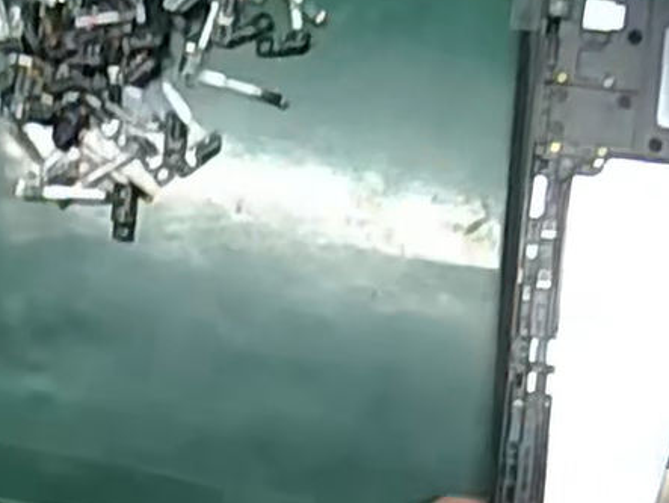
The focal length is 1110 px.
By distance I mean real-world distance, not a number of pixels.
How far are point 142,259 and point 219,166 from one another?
1.51 inches

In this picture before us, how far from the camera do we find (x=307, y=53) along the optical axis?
36.8 centimetres

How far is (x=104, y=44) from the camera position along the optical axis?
0.36 meters

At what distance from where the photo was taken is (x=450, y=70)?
1.201ft

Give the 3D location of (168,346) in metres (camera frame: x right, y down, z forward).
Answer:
(-0.053, 0.031, 0.363)

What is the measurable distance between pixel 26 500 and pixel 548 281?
17.8 cm

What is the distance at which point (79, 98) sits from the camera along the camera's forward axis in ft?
1.18

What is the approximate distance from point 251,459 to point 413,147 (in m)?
0.11

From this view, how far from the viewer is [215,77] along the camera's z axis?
365mm

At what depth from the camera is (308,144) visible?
14.42 inches

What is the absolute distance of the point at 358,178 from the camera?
14.37 inches

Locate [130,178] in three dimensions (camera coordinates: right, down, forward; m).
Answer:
(-0.064, -0.023, 0.365)

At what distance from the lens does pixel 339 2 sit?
14.48 inches

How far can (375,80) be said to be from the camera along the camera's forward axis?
0.37 m

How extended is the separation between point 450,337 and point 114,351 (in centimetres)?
10.8

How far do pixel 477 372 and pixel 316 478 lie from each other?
62 millimetres

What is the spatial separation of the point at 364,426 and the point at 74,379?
3.68 inches

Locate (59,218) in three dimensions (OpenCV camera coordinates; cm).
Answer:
(-8.7, -1.0, 36.5)
